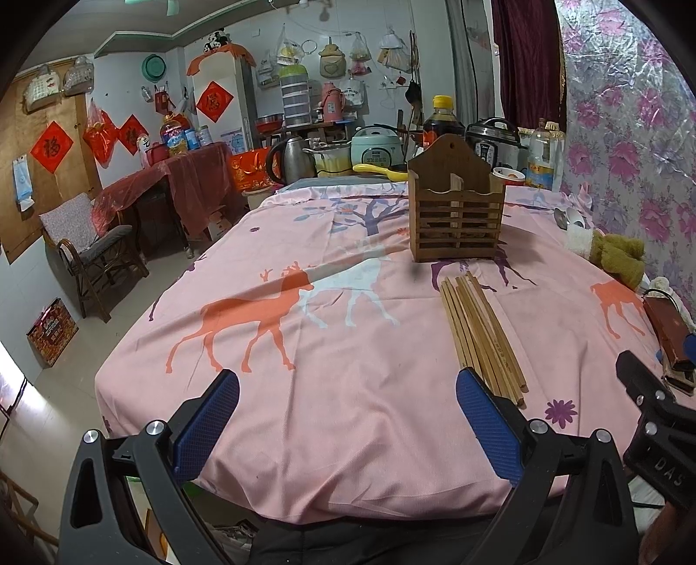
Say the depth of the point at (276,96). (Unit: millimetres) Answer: 2013
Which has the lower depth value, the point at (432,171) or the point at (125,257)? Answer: point at (432,171)
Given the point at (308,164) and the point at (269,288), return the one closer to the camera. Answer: point at (269,288)
